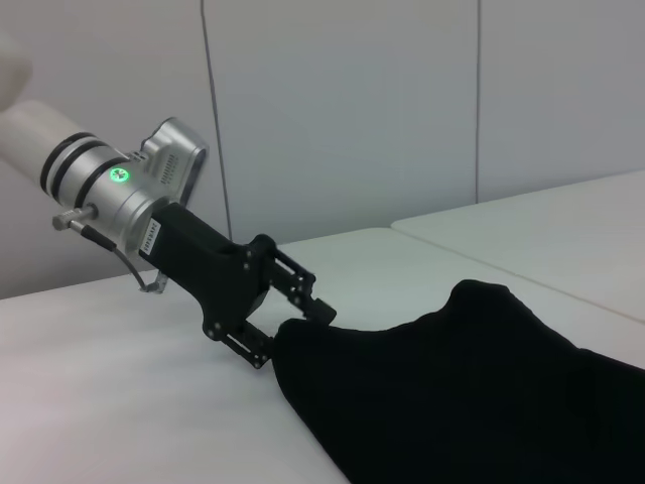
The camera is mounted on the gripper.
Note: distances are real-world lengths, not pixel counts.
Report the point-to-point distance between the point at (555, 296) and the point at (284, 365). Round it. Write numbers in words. eleven inches
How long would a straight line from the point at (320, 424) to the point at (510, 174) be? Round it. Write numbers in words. twenty-nine inches
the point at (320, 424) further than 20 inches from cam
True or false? false
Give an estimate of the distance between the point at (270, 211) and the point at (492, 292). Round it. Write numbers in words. sixteen inches
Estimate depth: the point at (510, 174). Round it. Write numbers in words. forty inches
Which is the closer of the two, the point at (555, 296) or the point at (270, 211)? the point at (555, 296)
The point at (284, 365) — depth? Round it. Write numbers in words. eighteen inches
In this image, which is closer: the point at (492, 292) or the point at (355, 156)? the point at (492, 292)
